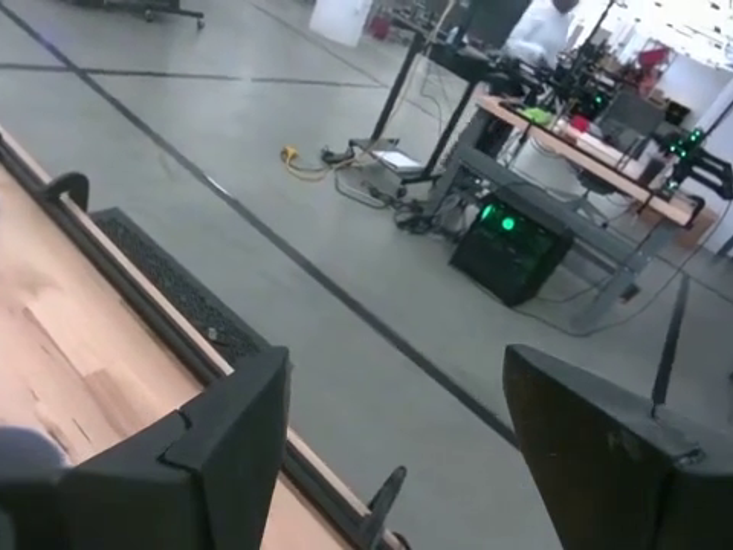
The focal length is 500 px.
Distance of pixel 333,109 from the lens (centimetres)? Say it as you would aloud. four hundred fifteen centimetres
Is it more than 600 centimetres from the camera to pixel 732,142? no
camera to pixel 26,507 distance pls
In centimetres, please. Say it as you would aloud. three centimetres
